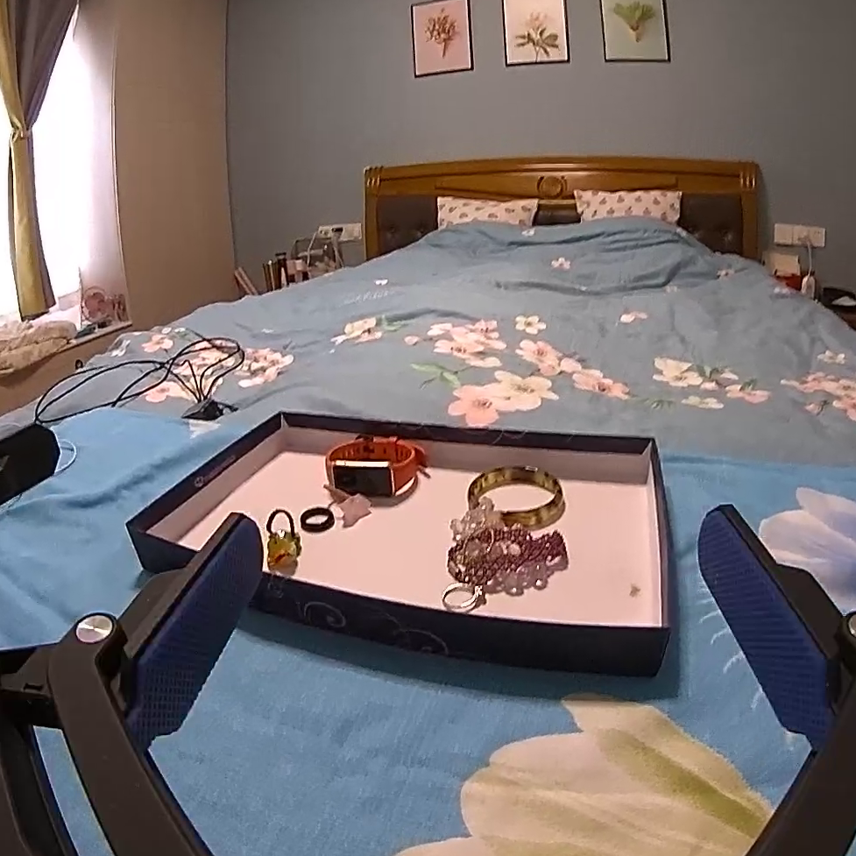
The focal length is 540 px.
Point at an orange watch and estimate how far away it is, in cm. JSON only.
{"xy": [370, 466], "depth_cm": 35.0}
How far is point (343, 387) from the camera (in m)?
0.689
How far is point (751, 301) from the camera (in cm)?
127.3
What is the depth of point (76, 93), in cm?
189.6
